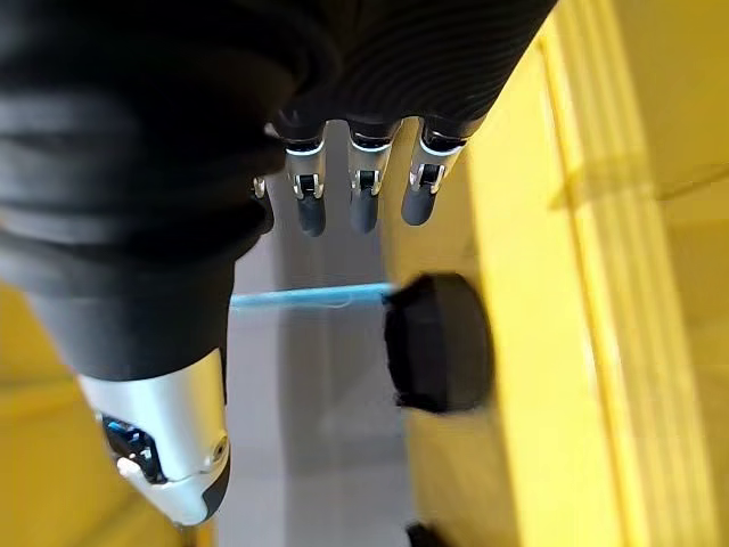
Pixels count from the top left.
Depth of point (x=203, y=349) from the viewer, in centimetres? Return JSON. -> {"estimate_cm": 6.7}
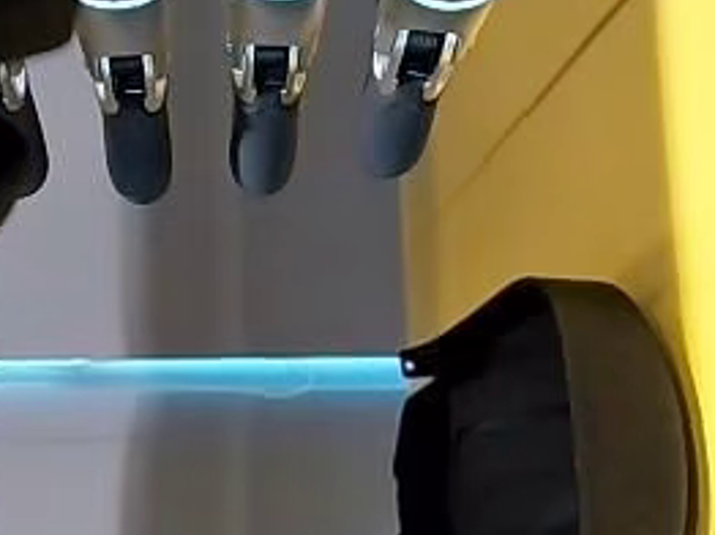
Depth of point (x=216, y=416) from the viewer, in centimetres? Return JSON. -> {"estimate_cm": 74.7}
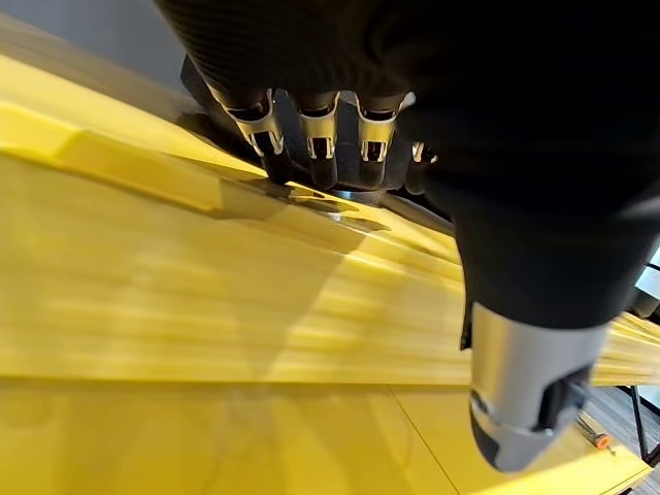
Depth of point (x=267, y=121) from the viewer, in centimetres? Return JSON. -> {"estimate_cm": 13.9}
